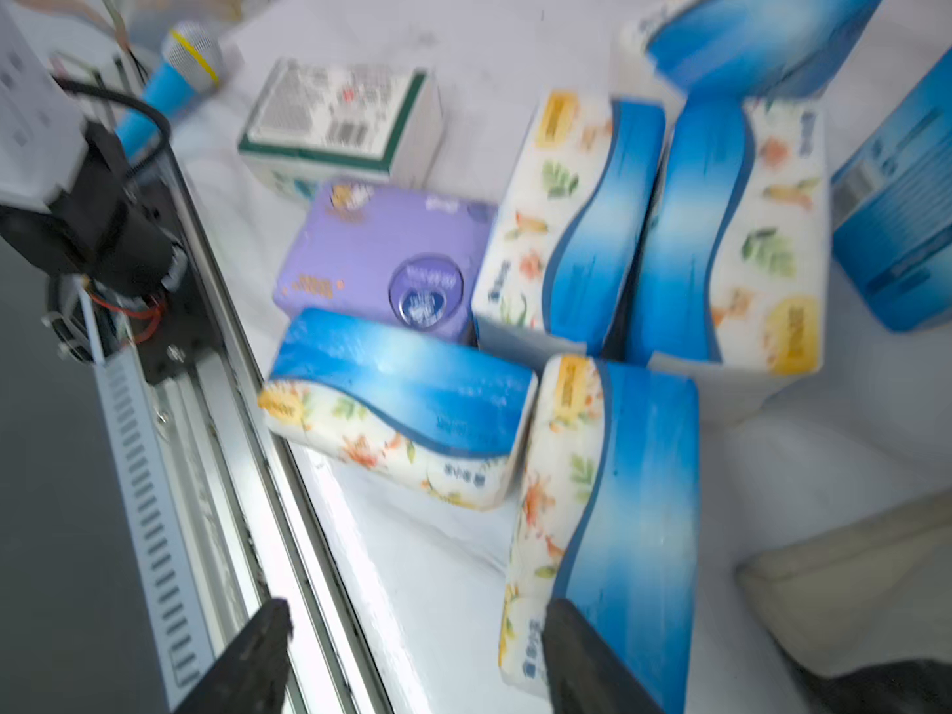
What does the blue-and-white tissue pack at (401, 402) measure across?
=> 2.7 inches.
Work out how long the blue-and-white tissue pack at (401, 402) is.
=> 5.3 inches.
